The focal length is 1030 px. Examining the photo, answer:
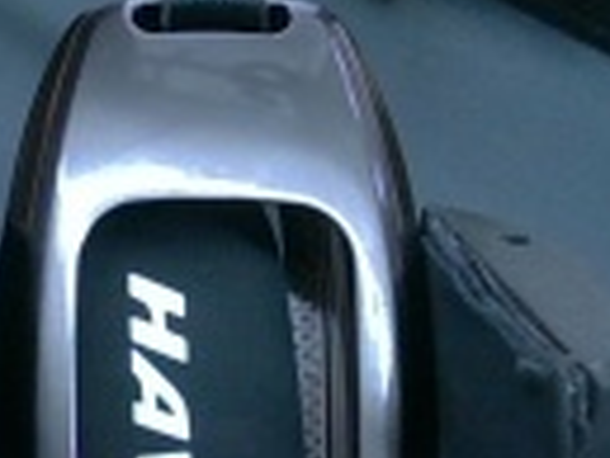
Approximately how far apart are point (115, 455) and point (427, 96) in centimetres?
12.4

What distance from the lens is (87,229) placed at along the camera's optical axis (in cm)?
8.7

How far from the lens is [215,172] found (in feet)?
0.297

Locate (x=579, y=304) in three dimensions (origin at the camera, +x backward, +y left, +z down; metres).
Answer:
(-0.084, -0.020, 0.006)

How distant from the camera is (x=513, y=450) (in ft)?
0.265

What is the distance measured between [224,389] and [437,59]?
0.122 metres

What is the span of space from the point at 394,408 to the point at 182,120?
31 millimetres

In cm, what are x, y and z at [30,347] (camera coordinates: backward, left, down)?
(-8.6, 2.4, 1.0)

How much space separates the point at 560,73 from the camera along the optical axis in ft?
0.651

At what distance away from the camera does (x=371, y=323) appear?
89 millimetres

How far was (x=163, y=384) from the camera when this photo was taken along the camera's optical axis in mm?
86

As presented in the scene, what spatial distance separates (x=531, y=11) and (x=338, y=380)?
0.130 metres

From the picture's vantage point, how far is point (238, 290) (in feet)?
0.292

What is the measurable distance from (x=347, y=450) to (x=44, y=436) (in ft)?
0.083

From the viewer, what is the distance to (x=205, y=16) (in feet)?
0.345

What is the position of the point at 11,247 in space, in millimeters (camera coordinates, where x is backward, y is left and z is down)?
(-90, 26, 2)

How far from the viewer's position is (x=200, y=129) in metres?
0.093
